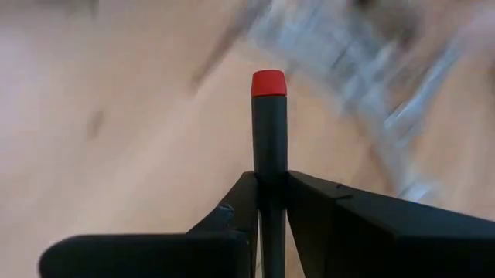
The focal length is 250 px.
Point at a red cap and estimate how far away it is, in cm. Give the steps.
Pixel: (268, 85)
Opposite edges: (252, 83), (285, 82)
Apparent size = √((285 − 252)² + (83 − 82)²) = 33 px
Physical size ≈ 1.3 cm
Distance = focal length × physical size / apparent size = 250 × 1.3 / 33 = 9.8 cm
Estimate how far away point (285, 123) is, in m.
0.097
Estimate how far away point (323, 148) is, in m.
0.192
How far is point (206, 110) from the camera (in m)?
0.186
